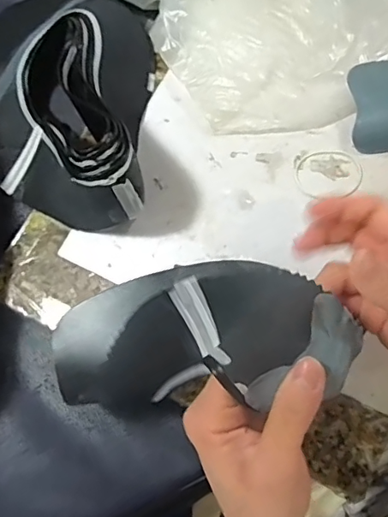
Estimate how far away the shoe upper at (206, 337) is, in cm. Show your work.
Endpoints: (54, 331), (364, 335)
True size: about 19.7 cm
Apparent size = sqrt((364 - 54)^2 + (335 - 331)^2) = 310 px
Focal length: about 510 px
Depth = focal length * true size / apparent size = 510 * 19.7 / 310 = 32.4 cm
